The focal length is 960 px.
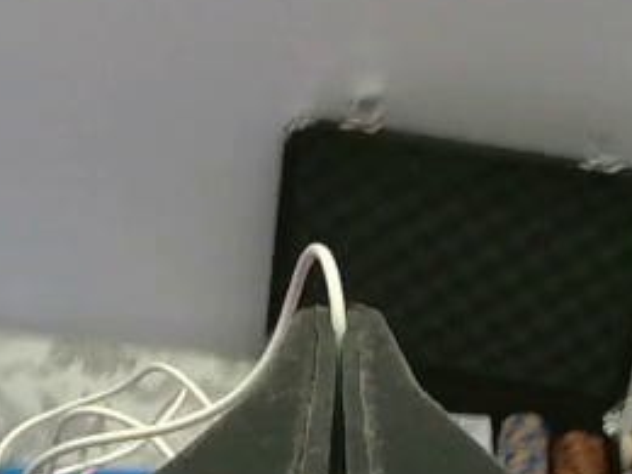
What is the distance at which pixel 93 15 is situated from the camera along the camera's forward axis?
2.348 ft

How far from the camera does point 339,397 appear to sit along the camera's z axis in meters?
0.106

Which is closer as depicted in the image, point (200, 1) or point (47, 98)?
point (200, 1)

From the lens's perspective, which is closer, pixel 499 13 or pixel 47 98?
pixel 499 13

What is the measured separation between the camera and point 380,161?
0.735 m

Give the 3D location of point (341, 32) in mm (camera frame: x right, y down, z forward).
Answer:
(20, -153, 711)

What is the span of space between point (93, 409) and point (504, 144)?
1.272ft

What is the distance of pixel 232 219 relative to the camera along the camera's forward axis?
0.808 meters

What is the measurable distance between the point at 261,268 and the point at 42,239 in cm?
19.0

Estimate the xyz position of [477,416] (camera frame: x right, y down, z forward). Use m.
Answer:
(0.132, 0.146, 0.775)

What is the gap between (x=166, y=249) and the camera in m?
0.828

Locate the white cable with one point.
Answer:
(93, 429)

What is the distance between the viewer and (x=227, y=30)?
2.348 feet

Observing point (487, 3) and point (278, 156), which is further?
point (278, 156)

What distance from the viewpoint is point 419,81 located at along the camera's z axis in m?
0.729

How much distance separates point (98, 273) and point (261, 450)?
779 millimetres

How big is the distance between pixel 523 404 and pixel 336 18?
34.3 centimetres

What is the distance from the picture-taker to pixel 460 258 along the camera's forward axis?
2.489 feet
